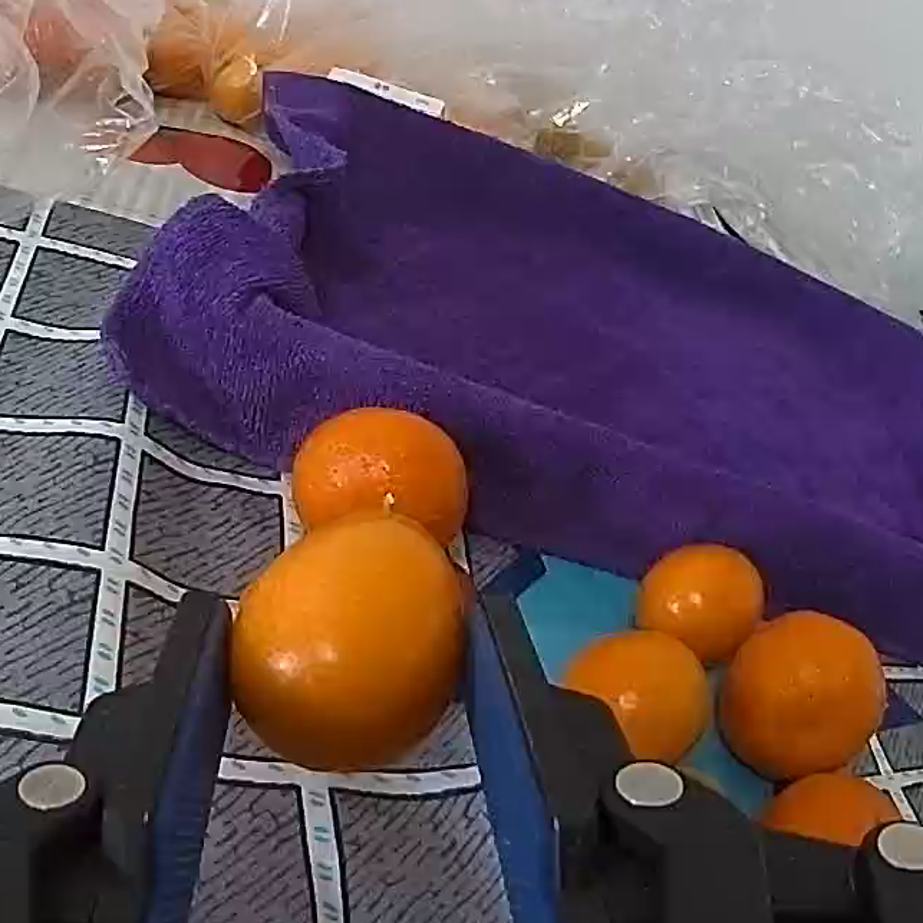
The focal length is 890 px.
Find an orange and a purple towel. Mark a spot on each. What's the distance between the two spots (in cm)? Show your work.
Orange: pixel (348, 638), depth ≈ 10.5 cm
Purple towel: pixel (643, 385), depth ≈ 30.9 cm
Gap in the image plane ≈ 11.3 cm
Depth gap = 30.9 − 10.5 = 20.4 cm
Straight-line distance = √(gap in the image plane² + depth gap²) = √(11.3² + 20.4²) = 23.3 cm
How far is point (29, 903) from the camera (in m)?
0.06
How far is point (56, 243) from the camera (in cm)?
25.7
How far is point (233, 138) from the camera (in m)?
0.39
